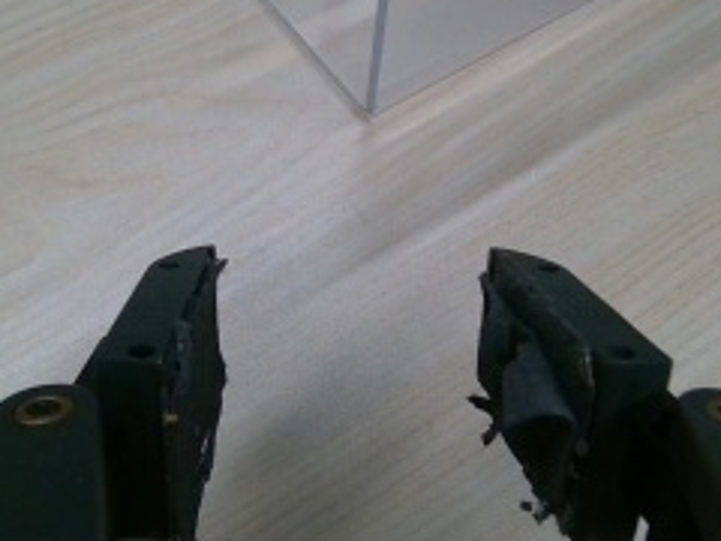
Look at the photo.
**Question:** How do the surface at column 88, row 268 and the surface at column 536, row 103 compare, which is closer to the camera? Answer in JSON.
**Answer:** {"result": "surface at column 88, row 268"}

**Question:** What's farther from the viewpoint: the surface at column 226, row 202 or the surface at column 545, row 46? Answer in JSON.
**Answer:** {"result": "surface at column 545, row 46"}

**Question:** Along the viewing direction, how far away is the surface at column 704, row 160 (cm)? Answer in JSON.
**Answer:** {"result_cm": 17.2}

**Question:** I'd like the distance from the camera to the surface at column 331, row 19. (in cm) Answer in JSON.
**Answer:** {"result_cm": 18.5}

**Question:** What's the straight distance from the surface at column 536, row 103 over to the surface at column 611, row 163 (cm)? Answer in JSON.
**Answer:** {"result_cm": 2.5}

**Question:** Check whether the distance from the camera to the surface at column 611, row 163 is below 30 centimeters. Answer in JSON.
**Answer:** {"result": true}

